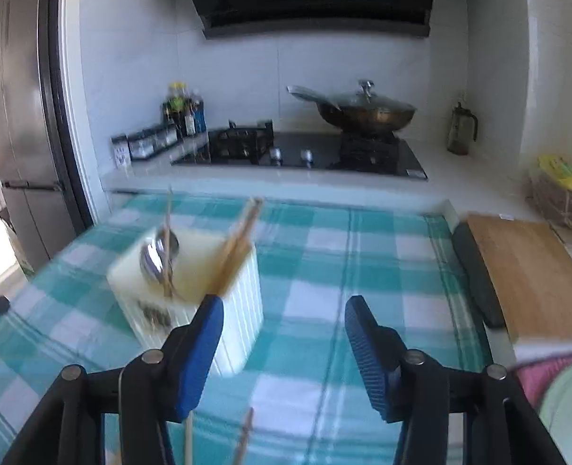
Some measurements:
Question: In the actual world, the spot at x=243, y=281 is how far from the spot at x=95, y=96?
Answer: Roughly 85.9 centimeters

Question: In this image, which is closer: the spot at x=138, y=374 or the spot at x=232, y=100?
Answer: The spot at x=138, y=374

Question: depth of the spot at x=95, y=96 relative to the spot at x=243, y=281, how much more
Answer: Roughly 40.9 centimeters

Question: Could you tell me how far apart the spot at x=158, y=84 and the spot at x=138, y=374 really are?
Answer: Roughly 126.4 centimeters

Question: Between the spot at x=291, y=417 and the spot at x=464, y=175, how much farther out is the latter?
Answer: Roughly 44.7 centimeters

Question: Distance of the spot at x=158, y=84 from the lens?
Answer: Roughly 102.3 centimeters

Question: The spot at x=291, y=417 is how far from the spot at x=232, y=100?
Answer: Roughly 121.3 centimeters

